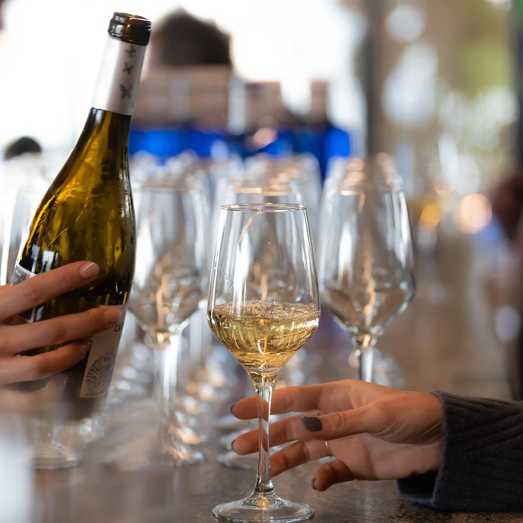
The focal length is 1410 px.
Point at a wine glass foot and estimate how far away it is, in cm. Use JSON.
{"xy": [263, 510], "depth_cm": 91.2}
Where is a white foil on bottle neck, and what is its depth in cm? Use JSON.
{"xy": [119, 77], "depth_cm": 98.8}
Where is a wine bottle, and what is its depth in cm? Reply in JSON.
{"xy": [91, 217], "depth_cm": 109.9}
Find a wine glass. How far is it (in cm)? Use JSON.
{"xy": [264, 322], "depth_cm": 90.4}
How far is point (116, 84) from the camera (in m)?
0.992
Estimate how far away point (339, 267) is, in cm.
110.6
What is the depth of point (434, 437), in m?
0.952
